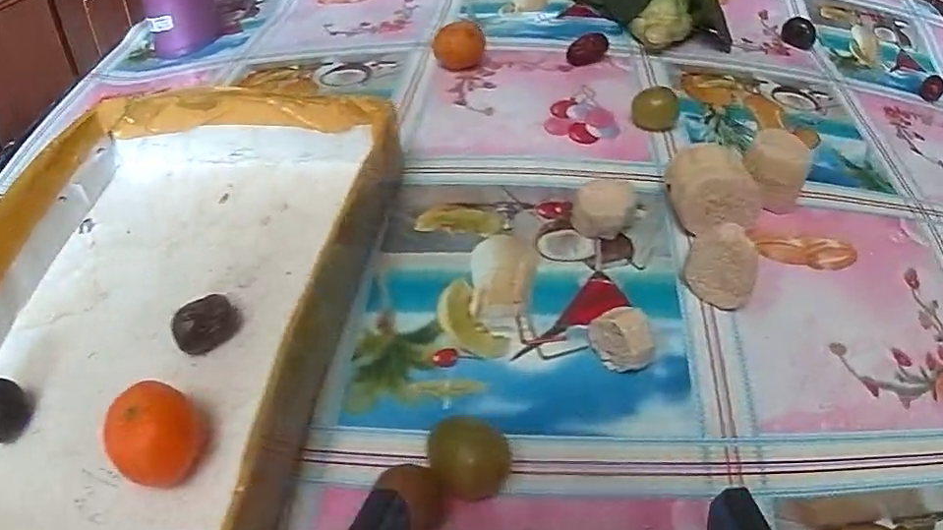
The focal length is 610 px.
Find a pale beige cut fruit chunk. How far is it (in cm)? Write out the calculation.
Pixel: (721, 263)
Edge pixels: (689, 253), (756, 275)
Size in the image = √((756 - 689)² + (275 - 253)²) = 71 px
Actual size ≈ 2.7 cm
Depth = focal length · actual size / size in the image = 610 · 2.7 / 71 = 23.2 cm
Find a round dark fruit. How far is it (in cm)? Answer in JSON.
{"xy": [207, 320], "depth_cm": 19.6}
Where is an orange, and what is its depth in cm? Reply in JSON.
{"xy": [152, 436], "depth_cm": 15.5}
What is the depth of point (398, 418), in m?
0.196
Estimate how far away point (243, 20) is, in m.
0.409
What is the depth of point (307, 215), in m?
0.249
